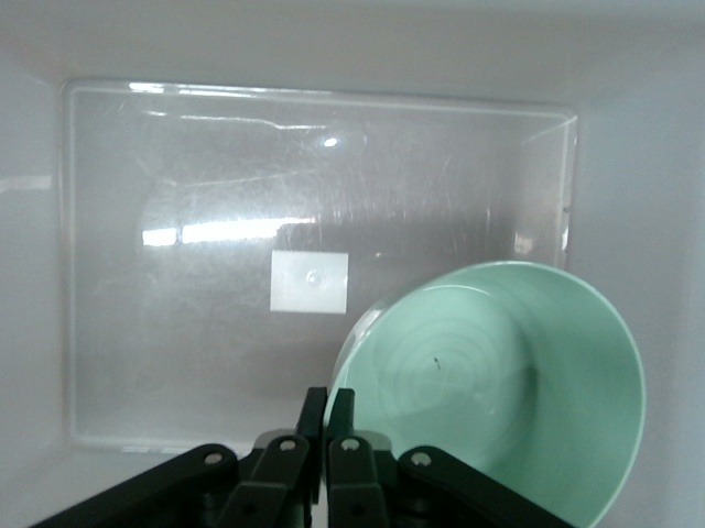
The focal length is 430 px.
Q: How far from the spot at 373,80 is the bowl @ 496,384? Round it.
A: 17 cm
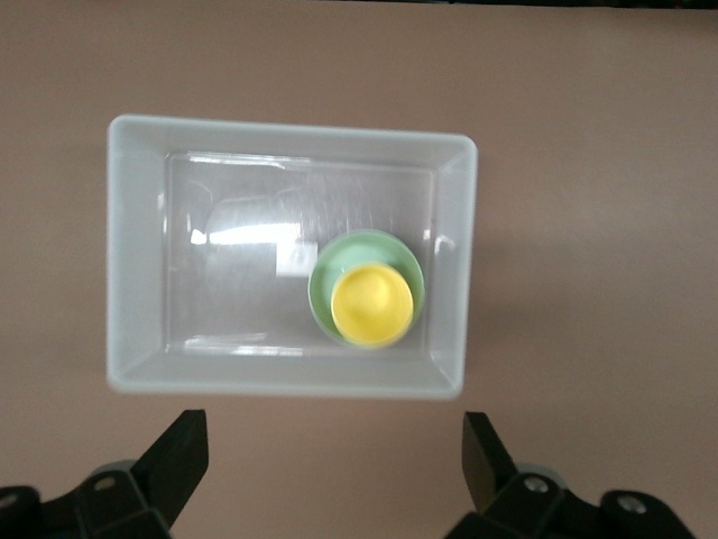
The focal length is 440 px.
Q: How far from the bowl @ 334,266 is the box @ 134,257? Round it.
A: 19 cm
